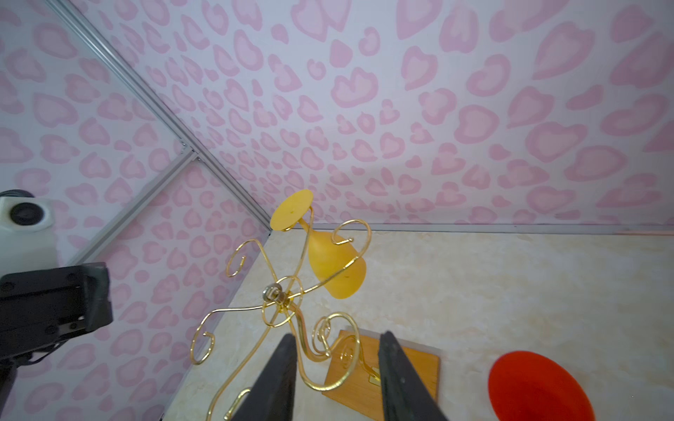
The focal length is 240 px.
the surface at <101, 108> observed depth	24.4 inches
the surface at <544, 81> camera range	13.4 inches
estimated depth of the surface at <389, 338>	3.4 inches
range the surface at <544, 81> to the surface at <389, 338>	17.2 inches
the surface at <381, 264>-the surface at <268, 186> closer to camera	the surface at <381, 264>
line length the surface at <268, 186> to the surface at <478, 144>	25.2 inches
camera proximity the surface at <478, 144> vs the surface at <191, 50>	the surface at <478, 144>
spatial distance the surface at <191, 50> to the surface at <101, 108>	12.2 inches
